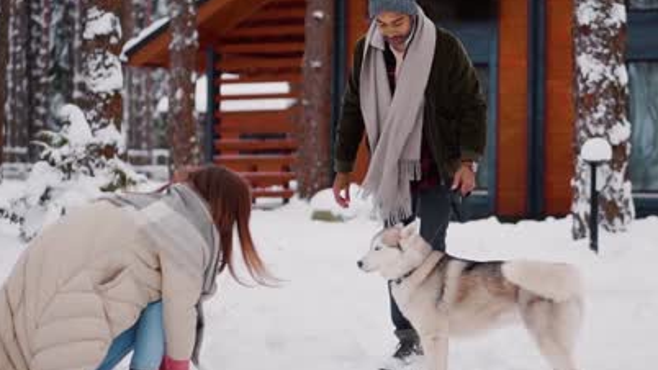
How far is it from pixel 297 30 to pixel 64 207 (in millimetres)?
7983

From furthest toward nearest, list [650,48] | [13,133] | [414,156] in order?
[13,133] > [650,48] > [414,156]

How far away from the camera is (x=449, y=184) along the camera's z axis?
16.2 feet

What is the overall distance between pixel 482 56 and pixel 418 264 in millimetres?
10841

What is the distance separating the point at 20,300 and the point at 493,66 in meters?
11.9

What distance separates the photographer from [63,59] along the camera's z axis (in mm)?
33077

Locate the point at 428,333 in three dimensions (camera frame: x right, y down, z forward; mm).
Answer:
(484, 722, 4601)

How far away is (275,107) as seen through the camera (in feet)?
57.9

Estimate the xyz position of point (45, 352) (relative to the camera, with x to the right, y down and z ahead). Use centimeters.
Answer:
(-112, 66, 383)

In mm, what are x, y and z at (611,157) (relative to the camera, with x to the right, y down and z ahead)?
(2864, -272, 9410)

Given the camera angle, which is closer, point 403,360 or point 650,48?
point 403,360

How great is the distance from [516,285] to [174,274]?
159 centimetres

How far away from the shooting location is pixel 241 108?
17.6m

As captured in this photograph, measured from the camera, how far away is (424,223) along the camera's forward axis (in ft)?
16.8

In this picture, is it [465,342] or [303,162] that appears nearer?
[465,342]

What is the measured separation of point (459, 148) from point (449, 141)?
0.21ft

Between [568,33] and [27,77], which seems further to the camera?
[27,77]

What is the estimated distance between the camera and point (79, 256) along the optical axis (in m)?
3.91

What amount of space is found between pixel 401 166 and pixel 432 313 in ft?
2.67

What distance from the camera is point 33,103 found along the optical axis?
32.2m

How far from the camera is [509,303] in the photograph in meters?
4.41

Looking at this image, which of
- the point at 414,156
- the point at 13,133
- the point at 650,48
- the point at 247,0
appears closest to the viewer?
the point at 414,156

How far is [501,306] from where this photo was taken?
444 cm
